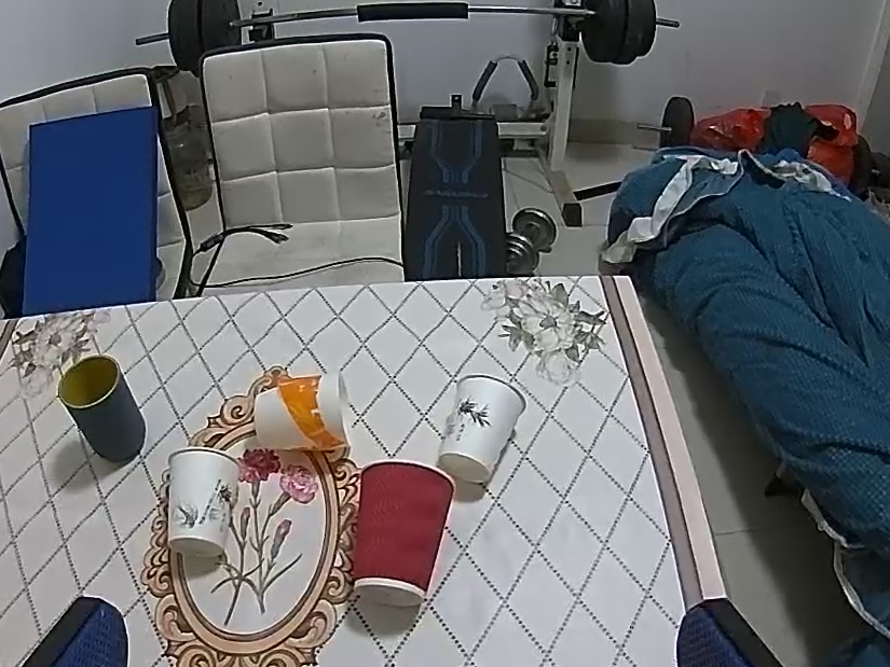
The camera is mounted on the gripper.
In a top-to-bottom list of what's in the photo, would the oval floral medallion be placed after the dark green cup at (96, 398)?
yes
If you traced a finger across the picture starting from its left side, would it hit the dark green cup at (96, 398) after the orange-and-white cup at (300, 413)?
no
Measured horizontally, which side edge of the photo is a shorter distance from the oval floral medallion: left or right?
left
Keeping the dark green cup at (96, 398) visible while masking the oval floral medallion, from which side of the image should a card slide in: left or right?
right
